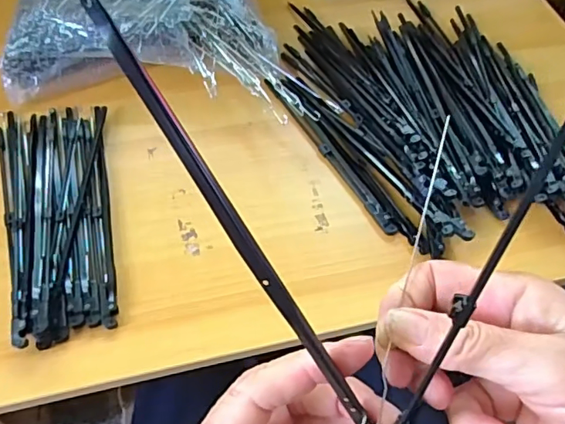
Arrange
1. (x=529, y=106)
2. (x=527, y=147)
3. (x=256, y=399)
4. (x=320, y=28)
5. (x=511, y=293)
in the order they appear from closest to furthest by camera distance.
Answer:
(x=256, y=399) < (x=511, y=293) < (x=527, y=147) < (x=529, y=106) < (x=320, y=28)

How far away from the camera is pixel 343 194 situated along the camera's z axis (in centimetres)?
36.9

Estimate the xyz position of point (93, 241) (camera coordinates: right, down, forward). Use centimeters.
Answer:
(-12.5, 1.9, 33.9)

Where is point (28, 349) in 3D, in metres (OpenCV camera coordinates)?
(-0.148, 0.080, 0.301)

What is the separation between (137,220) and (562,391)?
27.2 centimetres

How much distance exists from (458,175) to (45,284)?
282mm

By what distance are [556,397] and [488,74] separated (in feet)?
1.04

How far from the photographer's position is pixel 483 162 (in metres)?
0.37

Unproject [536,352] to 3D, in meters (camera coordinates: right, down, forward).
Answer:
(0.090, 0.050, 0.179)

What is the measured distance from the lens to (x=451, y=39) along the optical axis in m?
0.47

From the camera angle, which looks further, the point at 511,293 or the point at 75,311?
the point at 75,311

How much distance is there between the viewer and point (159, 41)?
40.6 centimetres

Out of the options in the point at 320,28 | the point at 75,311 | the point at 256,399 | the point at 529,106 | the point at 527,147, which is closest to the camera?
the point at 256,399

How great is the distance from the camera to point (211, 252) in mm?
341

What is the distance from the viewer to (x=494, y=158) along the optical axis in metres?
0.37

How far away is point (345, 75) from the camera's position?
0.42m

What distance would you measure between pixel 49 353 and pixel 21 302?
0.112 ft

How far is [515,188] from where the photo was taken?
35.7 centimetres

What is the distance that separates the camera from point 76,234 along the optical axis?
1.115 ft

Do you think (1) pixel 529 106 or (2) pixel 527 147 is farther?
(1) pixel 529 106

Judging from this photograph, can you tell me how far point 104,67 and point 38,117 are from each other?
0.217 ft

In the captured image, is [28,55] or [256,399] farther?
[28,55]

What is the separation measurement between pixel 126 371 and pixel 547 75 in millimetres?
423
